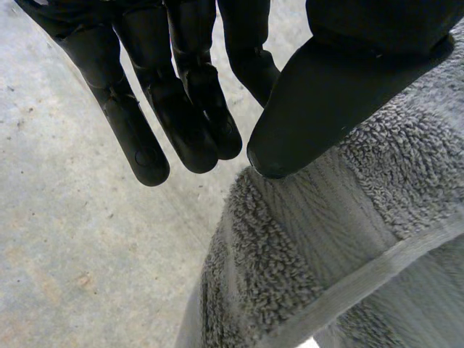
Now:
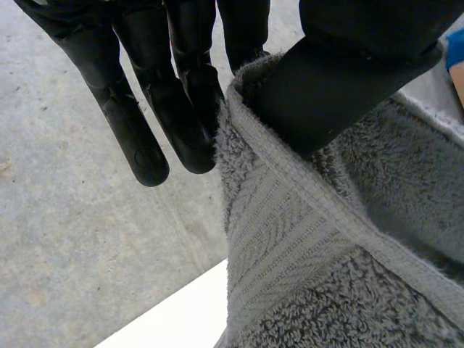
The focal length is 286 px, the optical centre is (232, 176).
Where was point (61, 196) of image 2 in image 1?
[139, 298]
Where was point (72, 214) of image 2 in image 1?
[153, 314]
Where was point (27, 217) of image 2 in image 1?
[112, 327]
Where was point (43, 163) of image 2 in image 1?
[119, 269]
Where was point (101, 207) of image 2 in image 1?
[177, 300]
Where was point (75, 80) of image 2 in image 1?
[133, 183]
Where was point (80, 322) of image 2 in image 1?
out of view
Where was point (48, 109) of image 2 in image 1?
[114, 215]
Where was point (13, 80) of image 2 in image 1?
[81, 196]
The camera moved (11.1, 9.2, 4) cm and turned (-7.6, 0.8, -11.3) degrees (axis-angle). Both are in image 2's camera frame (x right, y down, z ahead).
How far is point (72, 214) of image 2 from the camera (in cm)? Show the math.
Match in image 1: (153, 314)
Lens distortion: small
Without the rotation = (153, 314) rotated by (7.6, -0.8, 11.3) degrees = (132, 253)
Shift in x = 132 − 72 = 60 px
Pixels from centre = 132 − 232 = -100 px
Depth = (focal length × move right − pixels from centre × move ahead) ÷ shift = (286 × 11.1 − (-100) × 4) ÷ 60 = (3174.6 − (-400)) ÷ 60 = 3574.6 ÷ 60 = 59.6 cm
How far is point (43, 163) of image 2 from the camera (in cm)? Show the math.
Match in image 1: (119, 269)
Lens distortion: small
Without the rotation = (119, 269) rotated by (7.6, -0.8, 11.3) degrees = (106, 206)
Shift in x = 106 − 43 = 63 px
Pixels from centre = 106 − 232 = -126 px
Depth = (focal length × move right − pixels from centre × move ahead) ÷ shift = (286 × 11.1 − (-126) × 4) ÷ 63 = (3174.6 − (-504)) ÷ 63 = 3678.6 ÷ 63 = 58.4 cm
